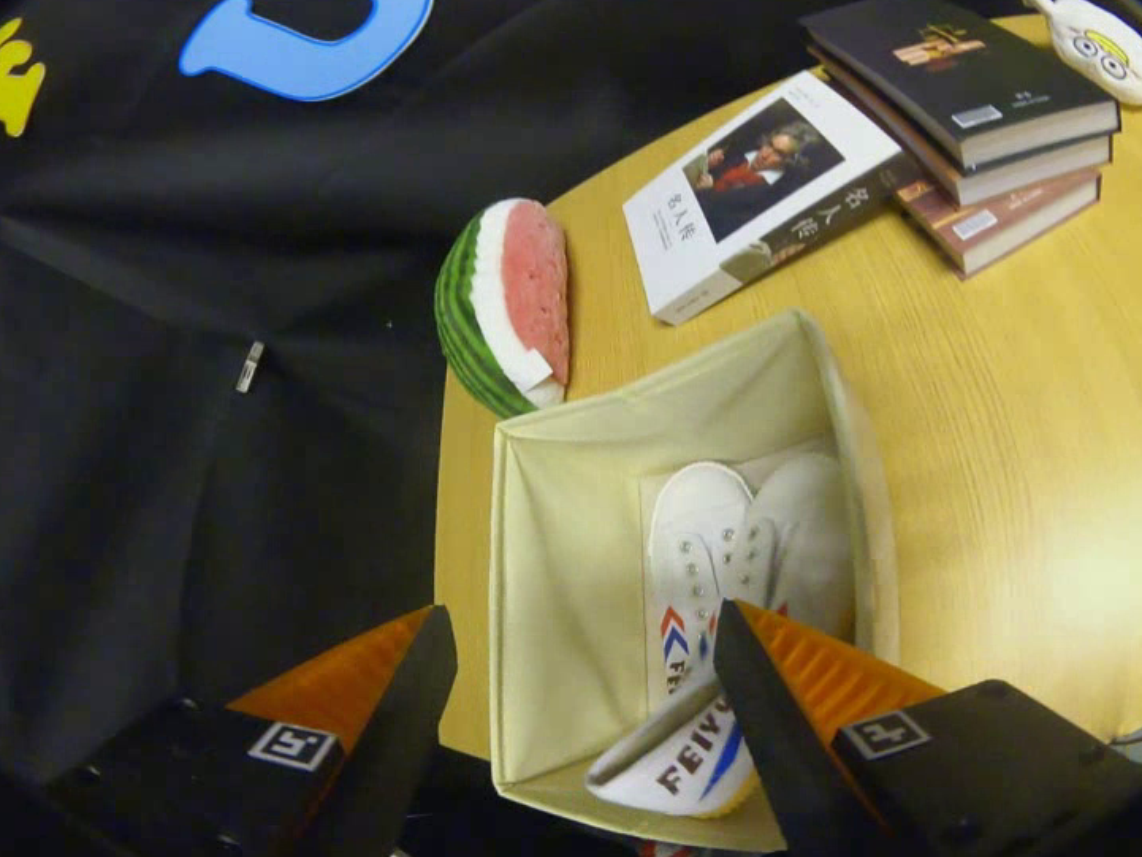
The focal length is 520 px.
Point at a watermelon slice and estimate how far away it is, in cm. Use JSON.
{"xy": [498, 297], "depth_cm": 49.9}
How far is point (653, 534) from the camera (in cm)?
41.4
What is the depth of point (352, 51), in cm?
47.3
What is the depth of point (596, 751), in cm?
29.0
